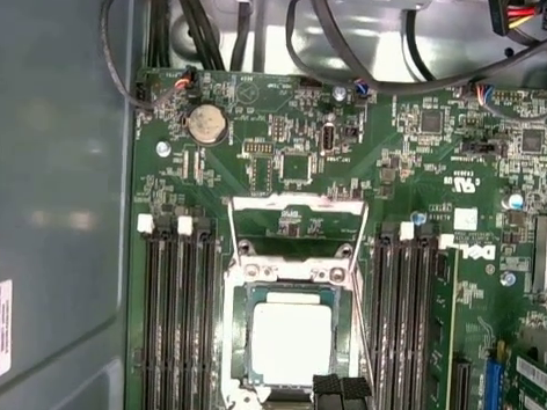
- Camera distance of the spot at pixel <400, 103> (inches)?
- Approx. 9.9 inches
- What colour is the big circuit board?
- Green
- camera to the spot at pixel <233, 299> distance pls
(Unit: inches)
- Approx. 10.0 inches
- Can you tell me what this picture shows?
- It shows the inside of a computer, with a Dell circuit board holding a processor in an open socket, memory slots on both sides, and black gripper tips at the bottom edge.
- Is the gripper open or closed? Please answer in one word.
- Closed
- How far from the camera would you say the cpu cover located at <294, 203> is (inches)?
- Approx. 9.9 inches
